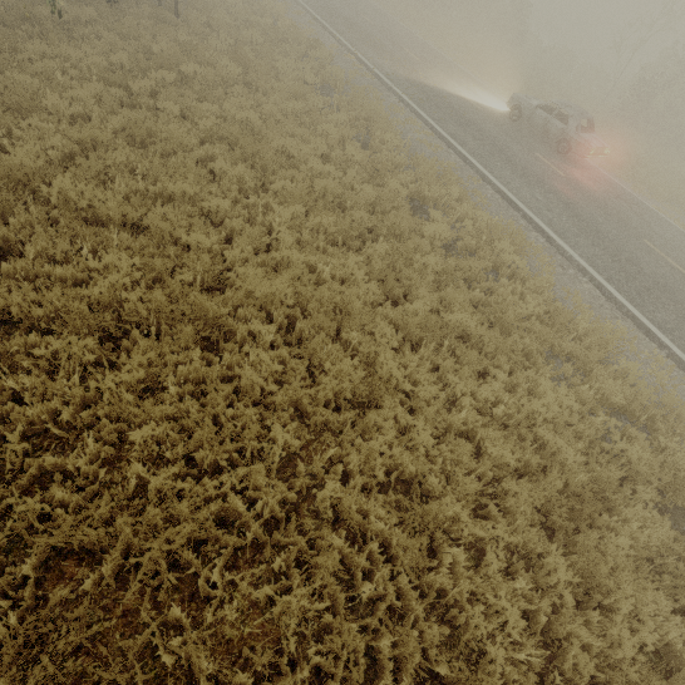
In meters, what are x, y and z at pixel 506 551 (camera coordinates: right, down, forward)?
(2.00, 2.52, 4.92)

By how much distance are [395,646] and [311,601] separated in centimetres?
95

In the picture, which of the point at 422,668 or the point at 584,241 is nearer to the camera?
the point at 422,668

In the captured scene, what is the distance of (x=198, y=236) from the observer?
635 centimetres

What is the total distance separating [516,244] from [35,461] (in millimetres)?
9247

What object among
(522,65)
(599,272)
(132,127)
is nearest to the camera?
(132,127)

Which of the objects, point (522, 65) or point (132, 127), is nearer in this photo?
point (132, 127)

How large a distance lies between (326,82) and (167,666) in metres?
15.4

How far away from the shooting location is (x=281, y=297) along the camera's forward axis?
6119mm

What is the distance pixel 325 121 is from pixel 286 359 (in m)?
8.61

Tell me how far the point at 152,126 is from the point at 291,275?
516 centimetres

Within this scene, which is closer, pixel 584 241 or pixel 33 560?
pixel 33 560

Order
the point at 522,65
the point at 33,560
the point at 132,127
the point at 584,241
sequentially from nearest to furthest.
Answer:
1. the point at 33,560
2. the point at 132,127
3. the point at 584,241
4. the point at 522,65

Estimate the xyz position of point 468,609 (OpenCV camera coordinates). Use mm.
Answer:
(1326, 2764, 4273)

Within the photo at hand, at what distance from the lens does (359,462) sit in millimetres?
4928

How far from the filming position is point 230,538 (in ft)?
13.3

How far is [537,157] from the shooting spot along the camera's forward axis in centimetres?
1383

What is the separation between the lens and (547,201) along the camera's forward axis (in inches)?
456

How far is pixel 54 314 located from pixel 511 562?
640 cm

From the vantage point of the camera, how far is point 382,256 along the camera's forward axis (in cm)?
778

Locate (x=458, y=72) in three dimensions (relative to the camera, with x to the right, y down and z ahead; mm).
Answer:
(5849, -13573, 19193)

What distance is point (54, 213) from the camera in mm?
6132
